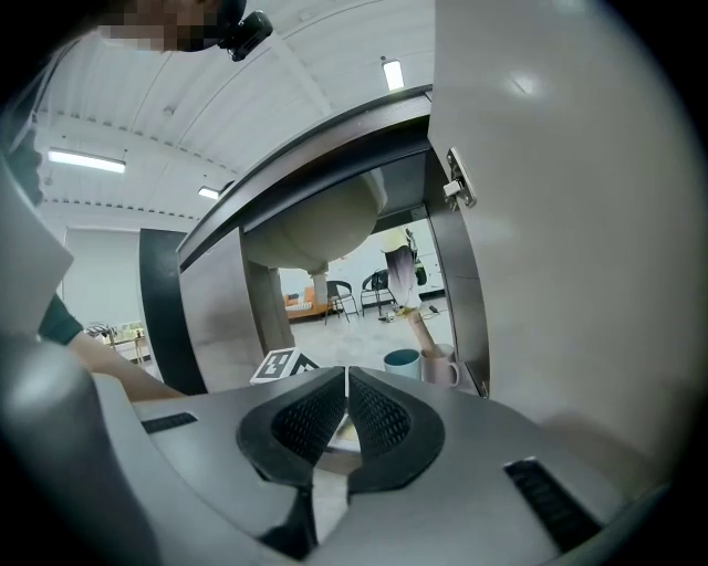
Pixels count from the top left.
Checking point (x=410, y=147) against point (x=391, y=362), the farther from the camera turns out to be point (x=391, y=362).
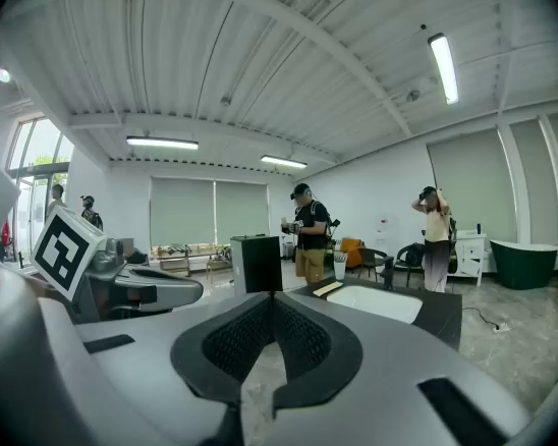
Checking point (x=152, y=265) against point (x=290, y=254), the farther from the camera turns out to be point (x=290, y=254).
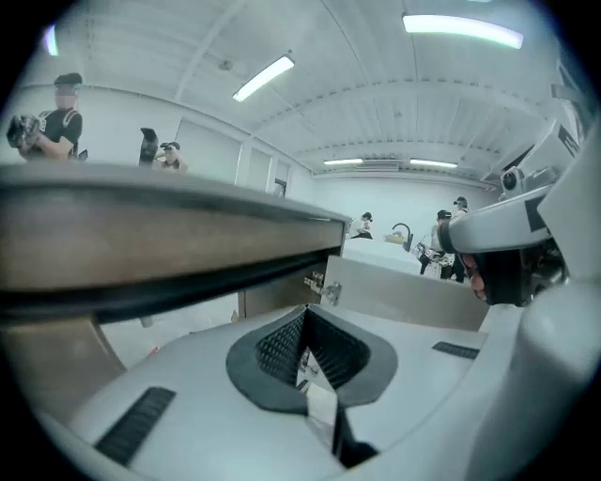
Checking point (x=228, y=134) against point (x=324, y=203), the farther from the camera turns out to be point (x=324, y=203).
